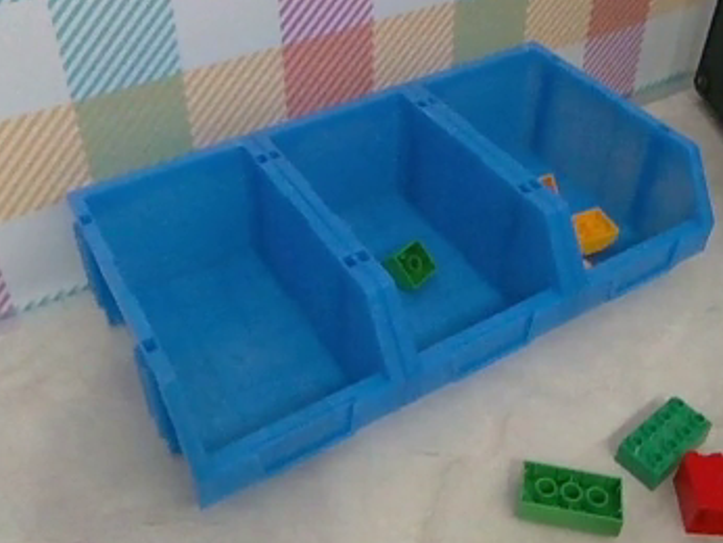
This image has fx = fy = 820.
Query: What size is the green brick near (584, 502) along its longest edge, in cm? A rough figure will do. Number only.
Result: 6
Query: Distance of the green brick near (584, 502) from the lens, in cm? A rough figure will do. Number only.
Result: 52
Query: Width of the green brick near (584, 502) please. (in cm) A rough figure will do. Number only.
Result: 4
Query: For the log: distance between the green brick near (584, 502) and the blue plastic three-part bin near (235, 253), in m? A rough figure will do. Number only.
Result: 0.34
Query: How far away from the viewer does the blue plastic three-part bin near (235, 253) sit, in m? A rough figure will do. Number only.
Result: 0.71
